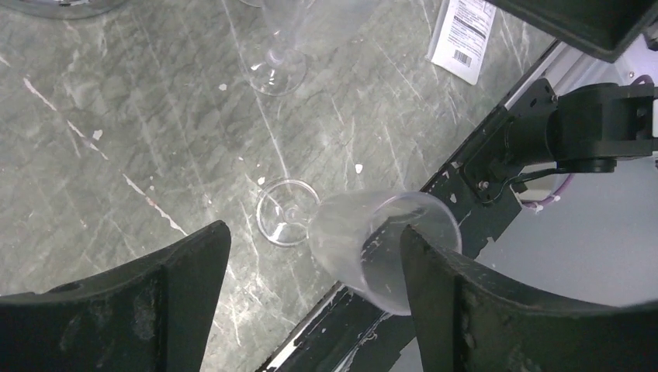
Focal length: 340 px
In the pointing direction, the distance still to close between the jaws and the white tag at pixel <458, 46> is 0.314 m.
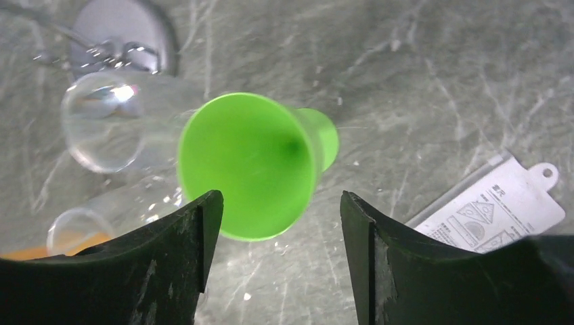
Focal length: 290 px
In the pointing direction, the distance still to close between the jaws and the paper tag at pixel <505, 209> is 0.062 m.
